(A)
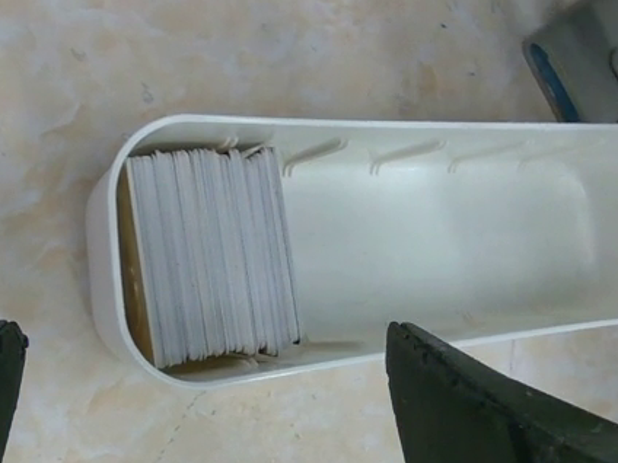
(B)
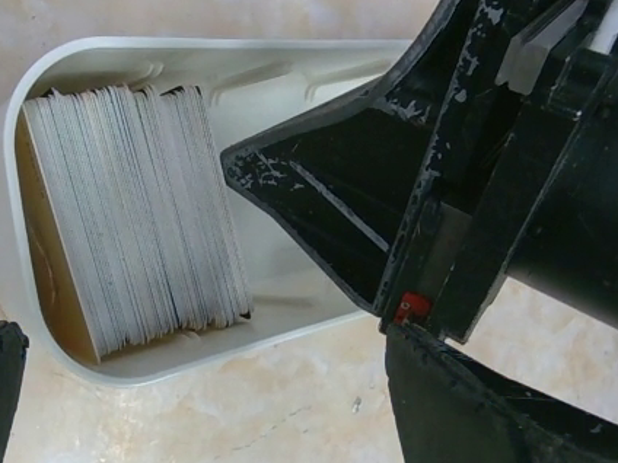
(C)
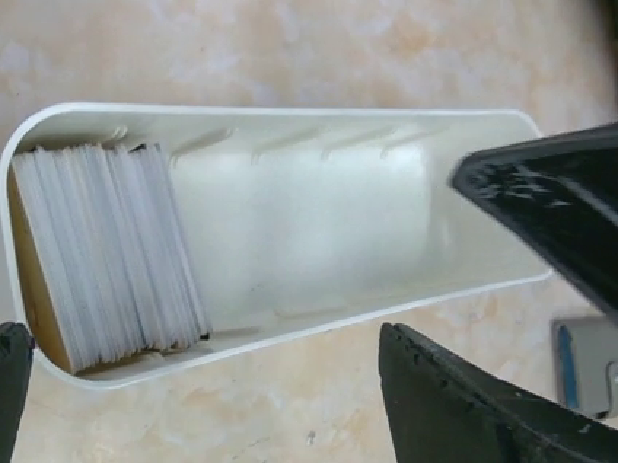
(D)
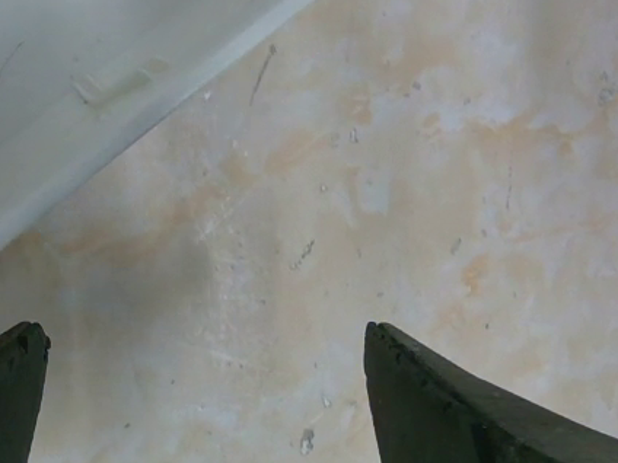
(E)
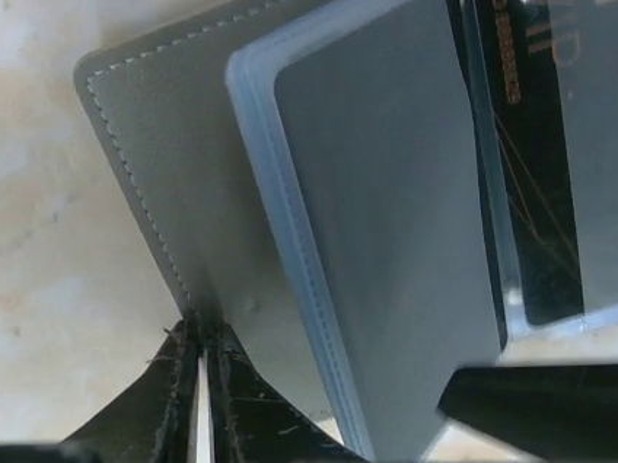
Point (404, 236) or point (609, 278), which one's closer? point (404, 236)
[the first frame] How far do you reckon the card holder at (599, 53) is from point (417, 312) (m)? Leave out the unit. 0.214
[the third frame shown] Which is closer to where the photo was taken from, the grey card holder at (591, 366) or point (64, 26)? point (64, 26)
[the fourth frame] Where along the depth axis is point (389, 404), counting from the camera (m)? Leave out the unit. 0.132
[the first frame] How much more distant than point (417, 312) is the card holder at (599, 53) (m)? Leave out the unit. 0.069
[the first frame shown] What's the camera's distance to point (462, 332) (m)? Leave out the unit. 0.375
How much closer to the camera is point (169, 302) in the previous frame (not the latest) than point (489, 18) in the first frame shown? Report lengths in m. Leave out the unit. 0.247
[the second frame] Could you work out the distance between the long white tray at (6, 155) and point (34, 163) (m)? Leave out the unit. 0.014
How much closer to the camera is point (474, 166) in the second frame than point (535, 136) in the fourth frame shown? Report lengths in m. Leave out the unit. 0.088
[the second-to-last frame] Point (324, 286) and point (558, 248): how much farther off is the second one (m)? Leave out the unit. 0.054
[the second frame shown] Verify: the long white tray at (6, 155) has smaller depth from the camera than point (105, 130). Yes
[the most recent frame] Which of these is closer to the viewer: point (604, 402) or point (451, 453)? point (604, 402)
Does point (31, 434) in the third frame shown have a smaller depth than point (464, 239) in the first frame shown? Yes
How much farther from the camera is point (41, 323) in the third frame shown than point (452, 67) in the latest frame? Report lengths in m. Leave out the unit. 0.099
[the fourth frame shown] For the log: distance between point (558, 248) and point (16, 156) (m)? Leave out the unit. 0.203
